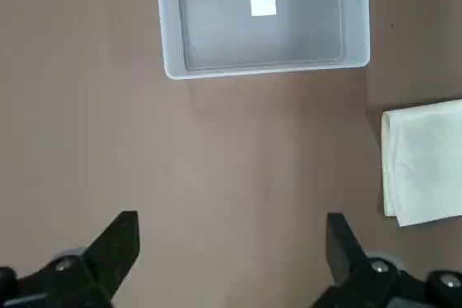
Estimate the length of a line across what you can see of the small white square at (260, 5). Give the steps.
True span ≈ 4.6 cm
Edges: (250, 6), (275, 4)
Apparent span = √((275 − 250)² + (6 − 4)²) = 25 px
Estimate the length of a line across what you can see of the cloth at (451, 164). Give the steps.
True span ≈ 22.6 cm
Edges: (443, 102), (459, 215)
Apparent span = √((459 − 443)² + (215 − 102)²) = 114 px
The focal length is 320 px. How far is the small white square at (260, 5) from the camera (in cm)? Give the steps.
Distance = focal length × true span ÷ apparent span = 320 × 4.6 ÷ 25 = 58.9 cm
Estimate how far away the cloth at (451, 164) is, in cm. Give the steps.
Distance = focal length × true span ÷ apparent span = 320 × 22.6 ÷ 114 = 63.4 cm
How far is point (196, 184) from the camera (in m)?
0.632
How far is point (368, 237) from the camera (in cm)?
64.5
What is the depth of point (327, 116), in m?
0.614
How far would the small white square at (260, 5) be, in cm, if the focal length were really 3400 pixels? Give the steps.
Distance = focal length × true span ÷ apparent span = 3400 × 4.6 ÷ 25 = 625.6 cm
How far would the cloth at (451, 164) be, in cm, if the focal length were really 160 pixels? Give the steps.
Distance = focal length × true span ÷ apparent span = 160 × 22.6 ÷ 114 = 31.7 cm
